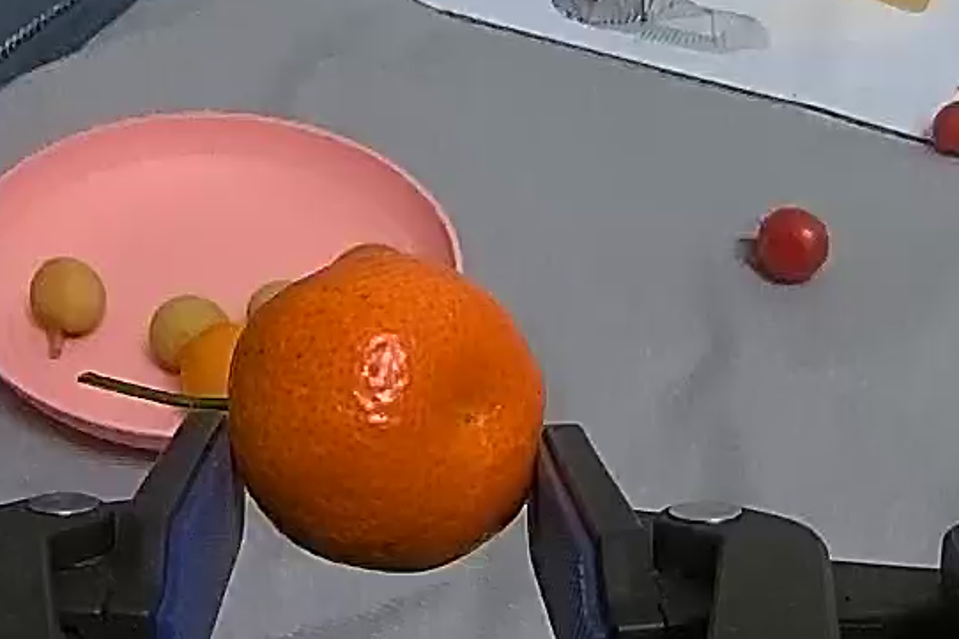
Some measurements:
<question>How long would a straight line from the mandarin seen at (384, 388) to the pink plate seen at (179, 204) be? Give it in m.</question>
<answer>Best guess: 0.44 m.</answer>
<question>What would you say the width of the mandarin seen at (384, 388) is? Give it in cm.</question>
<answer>I'd say 3 cm.</answer>
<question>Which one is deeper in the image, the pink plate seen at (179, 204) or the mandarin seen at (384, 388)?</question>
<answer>I think the pink plate.</answer>
